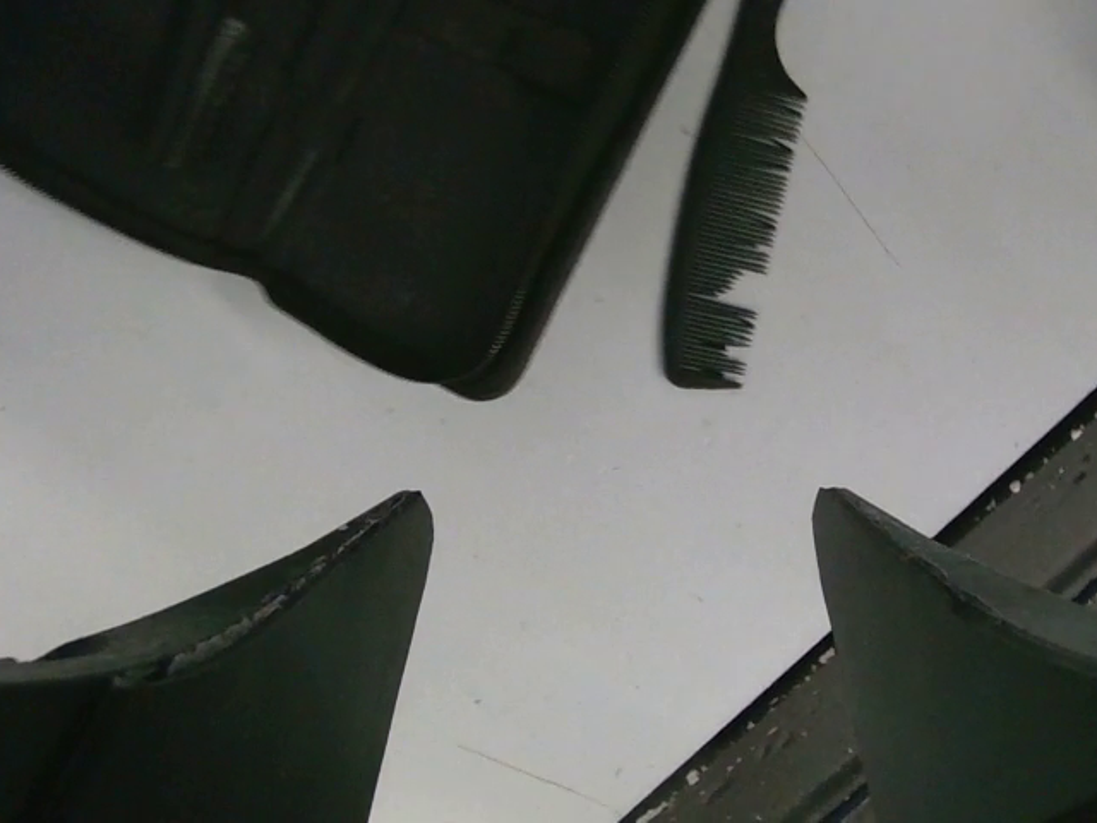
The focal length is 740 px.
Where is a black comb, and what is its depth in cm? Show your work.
Position in the image: (756, 110)
Edges: (688, 183), (781, 205)
Apparent span = sqrt((781 - 688)**2 + (205 - 183)**2) = 96 px
Real span ~ 3.6 cm
Distance = focal length * real span / apparent span = 740 * 3.6 / 96 = 27.8 cm
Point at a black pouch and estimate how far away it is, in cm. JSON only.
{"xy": [362, 150], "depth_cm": 24.9}
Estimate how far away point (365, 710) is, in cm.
11.4
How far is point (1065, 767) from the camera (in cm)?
6.5
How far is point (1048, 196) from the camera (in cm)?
28.3
